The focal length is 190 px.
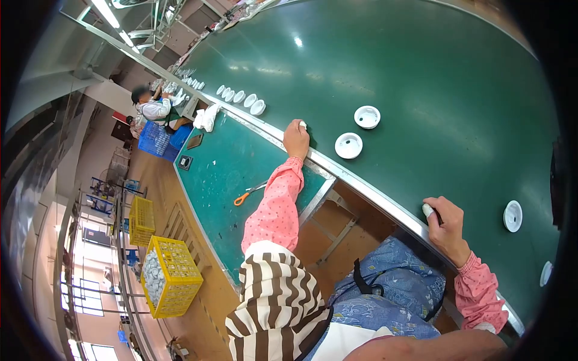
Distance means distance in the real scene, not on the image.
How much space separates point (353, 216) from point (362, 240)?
0.531 feet

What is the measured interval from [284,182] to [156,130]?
102.24 inches

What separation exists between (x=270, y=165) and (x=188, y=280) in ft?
4.87

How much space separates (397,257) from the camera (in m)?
0.45

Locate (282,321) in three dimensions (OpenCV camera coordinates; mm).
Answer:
(-1, 168, 179)

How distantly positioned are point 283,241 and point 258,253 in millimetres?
60

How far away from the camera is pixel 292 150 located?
50.9cm

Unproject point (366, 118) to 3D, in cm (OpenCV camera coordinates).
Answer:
(22.8, -17.9, 44.9)

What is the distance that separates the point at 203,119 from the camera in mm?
889

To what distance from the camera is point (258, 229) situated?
0.34 meters

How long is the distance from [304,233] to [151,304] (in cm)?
208.4

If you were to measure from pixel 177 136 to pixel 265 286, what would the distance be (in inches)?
83.40

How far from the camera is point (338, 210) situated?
43.81 inches

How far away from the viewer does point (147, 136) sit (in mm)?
1965

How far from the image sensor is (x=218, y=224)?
67.8cm

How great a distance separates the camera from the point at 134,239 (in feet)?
8.33

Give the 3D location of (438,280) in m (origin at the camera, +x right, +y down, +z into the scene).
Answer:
(0.467, 0.290, 0.349)

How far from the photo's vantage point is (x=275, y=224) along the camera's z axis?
36.9cm
